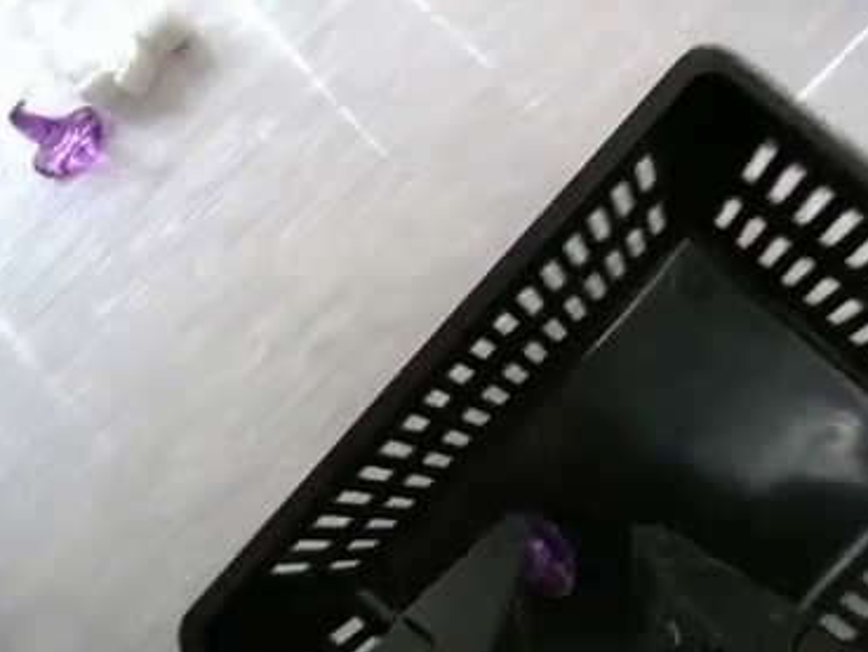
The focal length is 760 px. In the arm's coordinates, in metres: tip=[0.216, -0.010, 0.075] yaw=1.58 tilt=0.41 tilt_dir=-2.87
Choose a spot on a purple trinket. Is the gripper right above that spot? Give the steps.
Purple trinket: pixel (551, 559)
Where the gripper would land: (591, 516)
Gap right in the image ≈ -0.009 m
Gap up in the image ≈ -0.010 m
Image right, in the arm's axes = (cos(yaw), sin(yaw)) = (cos(1.58), sin(1.58)) = (-0.009, 1.000)
Image up, in the arm's axes = (-sin(yaw), cos(yaw)) = (-1.000, -0.009)
Move = gap right × image right + gap up × image up = -0.009 × (-0.009, 1.000) + (-0.010) × (-1.000, -0.009) = (0.010, -0.009) m
Goal = tip + move = (0.216, -0.010) + (0.010, -0.009) = (0.226, -0.019) m
Length of the move = √(0.010² + (-0.009)²) = 0.013 m
Lined up (within 0.02 m)? 0.013 < 0.02, so yes
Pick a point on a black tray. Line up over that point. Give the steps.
Black tray: pixel (742, 417)
Where the gripper would land: (591, 516)
Gap right in the image ≈ 0.037 m
Gap up in the image ≈ 0.025 m
Image right, in the arm's axes = (cos(yaw), sin(yaw)) = (cos(1.58), sin(1.58)) = (-0.009, 1.000)
Image up, in the arm's axes = (-sin(yaw), cos(yaw)) = (-1.000, -0.009)
Move = gap right × image right + gap up × image up = 0.037 × (-0.009, 1.000) + 0.025 × (-1.000, -0.009) = (-0.025, 0.037) m
Goal = tip + move = (0.216, -0.010) + (-0.025, 0.037) = (0.191, 0.027) m
Length of the move = √((-0.025)² + 0.037²) = 0.045 m
Already lined up (within 0.02 m)? 0.045 ≥ 0.02, so no
